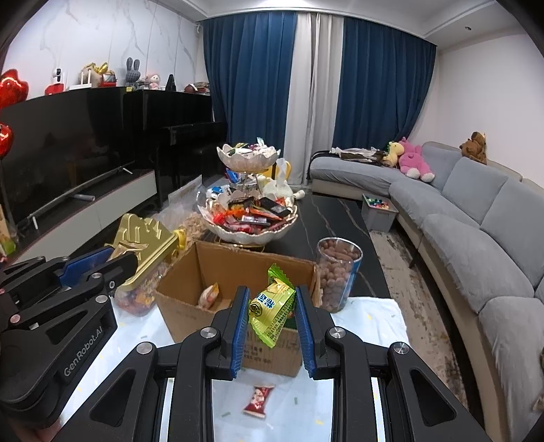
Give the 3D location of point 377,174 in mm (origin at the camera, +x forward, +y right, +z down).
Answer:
(1775, 953, -436)

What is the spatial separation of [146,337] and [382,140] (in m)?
2.846

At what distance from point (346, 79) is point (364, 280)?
251.0 cm

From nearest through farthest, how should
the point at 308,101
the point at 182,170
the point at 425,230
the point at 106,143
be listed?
the point at 425,230
the point at 106,143
the point at 182,170
the point at 308,101

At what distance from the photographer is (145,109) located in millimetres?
1433

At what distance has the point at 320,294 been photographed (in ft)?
0.944

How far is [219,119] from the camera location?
2588 mm

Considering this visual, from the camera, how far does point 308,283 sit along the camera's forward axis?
0.374m

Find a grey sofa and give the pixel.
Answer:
(479, 237)

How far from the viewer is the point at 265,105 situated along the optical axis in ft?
7.572

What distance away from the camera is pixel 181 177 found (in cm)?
213.4

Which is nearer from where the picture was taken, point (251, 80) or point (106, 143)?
point (106, 143)

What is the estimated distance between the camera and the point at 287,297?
0.110 m

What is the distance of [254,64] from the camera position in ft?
6.893

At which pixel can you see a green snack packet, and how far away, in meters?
[272,313], 0.106 meters

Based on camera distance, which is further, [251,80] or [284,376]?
[251,80]

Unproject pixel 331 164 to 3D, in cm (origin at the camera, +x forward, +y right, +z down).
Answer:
(187.0, 53.8, -51.8)

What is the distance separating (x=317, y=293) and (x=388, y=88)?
2806mm

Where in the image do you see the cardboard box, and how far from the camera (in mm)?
(185, 283), 363 mm

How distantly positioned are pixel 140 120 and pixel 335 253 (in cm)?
184.6

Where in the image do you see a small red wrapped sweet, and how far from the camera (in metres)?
(257, 401), 0.242 metres
